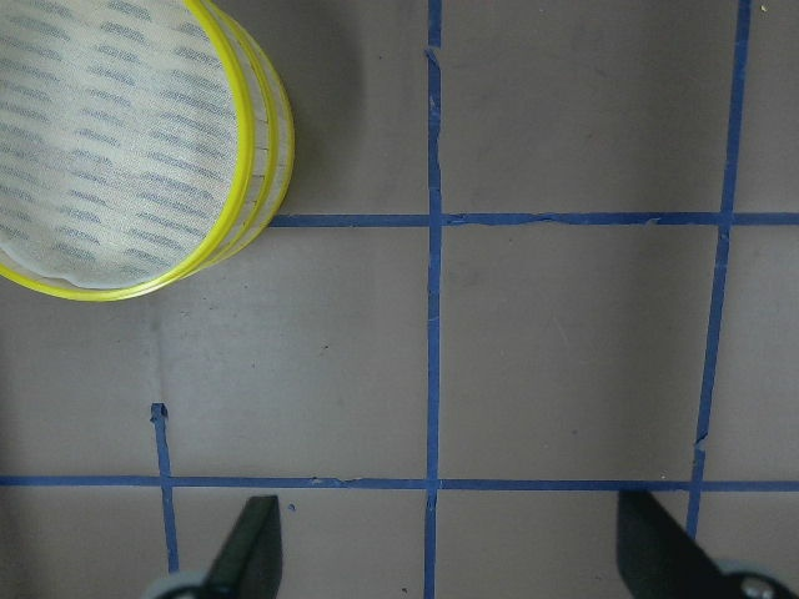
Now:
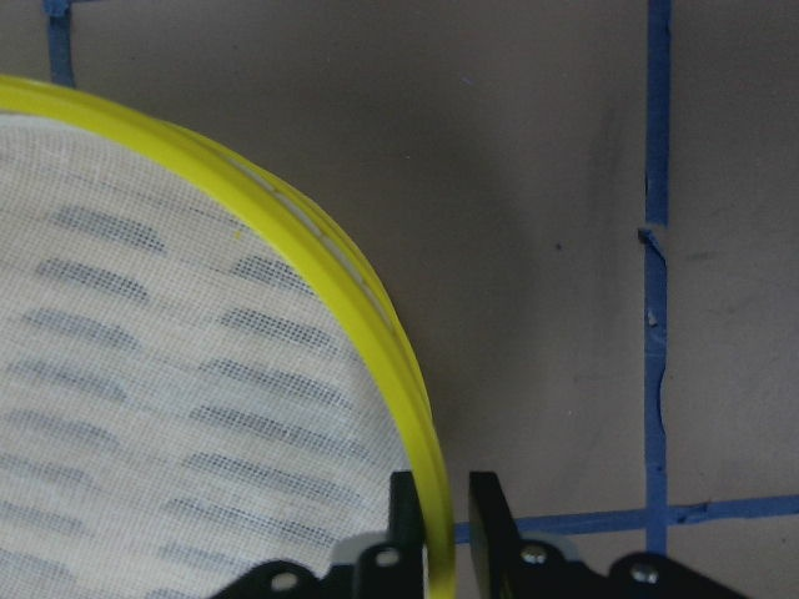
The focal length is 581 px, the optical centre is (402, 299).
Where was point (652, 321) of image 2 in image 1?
[432, 103]
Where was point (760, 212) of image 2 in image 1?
[495, 41]
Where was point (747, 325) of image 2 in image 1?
[487, 108]
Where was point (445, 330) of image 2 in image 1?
[317, 102]
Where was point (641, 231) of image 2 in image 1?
[425, 50]
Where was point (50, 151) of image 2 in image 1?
out of view
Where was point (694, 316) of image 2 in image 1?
[456, 101]
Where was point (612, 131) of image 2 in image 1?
out of view
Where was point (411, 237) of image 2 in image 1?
[299, 49]
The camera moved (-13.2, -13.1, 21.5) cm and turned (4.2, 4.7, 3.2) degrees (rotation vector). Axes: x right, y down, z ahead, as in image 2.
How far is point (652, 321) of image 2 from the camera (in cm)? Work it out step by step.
Same point in image 1: (432, 103)
Lens distortion: small
Corrected for the turn = (432, 103) rotated by (-4.2, -4.7, -3.2) degrees = (375, 149)
Disparity in x = 375 - 652 = -277 px
Pixels from centre = 375 - 402 = -27 px
Depth = (focal length × move right - pixels from centre × move ahead) / disparity = (581 × (-13.2) - (-27) × 21.5) / (-277) = (-7669.2 - (-580.5)) / (-277) = -7088.7 / (-277) = 25.6 cm
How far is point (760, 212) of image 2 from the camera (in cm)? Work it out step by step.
Same point in image 1: (495, 41)
Lens distortion: small
Corrected for the turn = (495, 41) rotated by (-4.2, -4.7, -3.2) degrees = (432, 89)
Disparity in x = 432 - 760 = -328 px
Pixels from centre = 432 - 402 = 30 px
Depth = (focal length × move right - pixels from centre × move ahead) / disparity = (581 × (-13.2) - 30 × 21.5) / (-328) = (-7669.2 - 645) / (-328) = -8314.2 / (-328) = 25.3 cm
